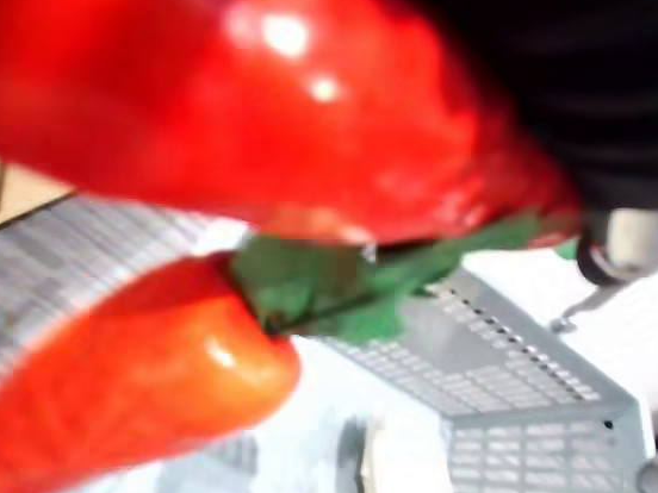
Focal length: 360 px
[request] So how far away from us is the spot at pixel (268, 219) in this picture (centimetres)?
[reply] 7 cm
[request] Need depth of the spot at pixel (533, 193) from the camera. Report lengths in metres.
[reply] 0.08 m
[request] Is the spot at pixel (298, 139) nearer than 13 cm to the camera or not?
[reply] yes
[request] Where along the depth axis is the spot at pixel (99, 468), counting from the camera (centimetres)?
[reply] 11 cm
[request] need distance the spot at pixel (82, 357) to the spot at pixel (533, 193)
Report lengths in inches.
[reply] 5 in
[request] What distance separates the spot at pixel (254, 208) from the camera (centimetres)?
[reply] 6 cm
